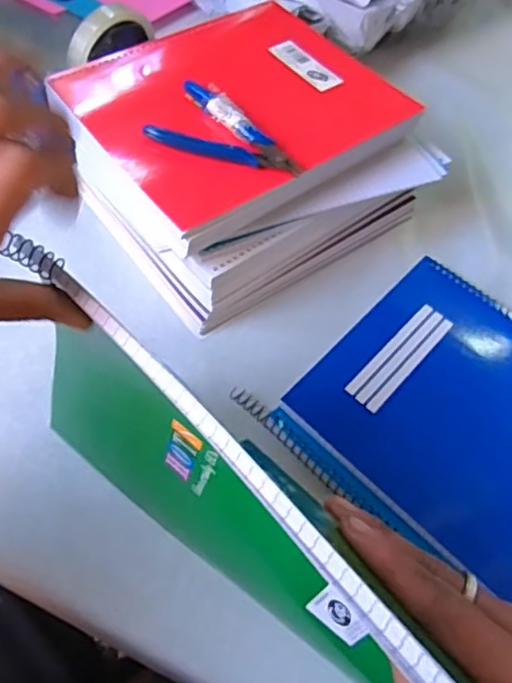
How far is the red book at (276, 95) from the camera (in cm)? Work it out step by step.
Opposite edges: (85, 179), (365, 65)
Actual size ≈ 25.4 cm
Apparent size = √((365 - 85)² + (179 - 65)²) = 302 px
Focal length ≈ 580 px
Depth = focal length · actual size / apparent size = 580 · 25.4 / 302 = 48.8 cm
